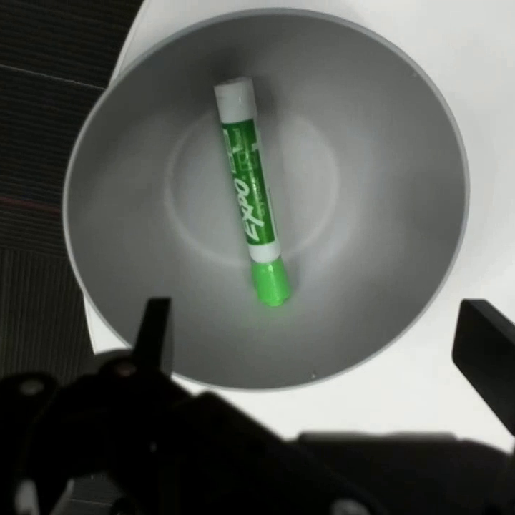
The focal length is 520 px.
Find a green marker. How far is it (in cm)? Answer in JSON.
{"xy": [236, 104], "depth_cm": 24.3}
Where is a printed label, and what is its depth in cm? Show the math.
Location: (239, 133)
Edges: (238, 123), (260, 243)
Apparent span = sqrt((260 - 238)^2 + (243 - 123)^2) = 122 px
Physical span: about 6.2 cm
Distance from the camera = focal length * physical span / apparent span = 520 * 6.2 / 122 = 26.4 cm
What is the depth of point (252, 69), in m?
0.243
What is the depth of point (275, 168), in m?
0.278
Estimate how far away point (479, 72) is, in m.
0.264
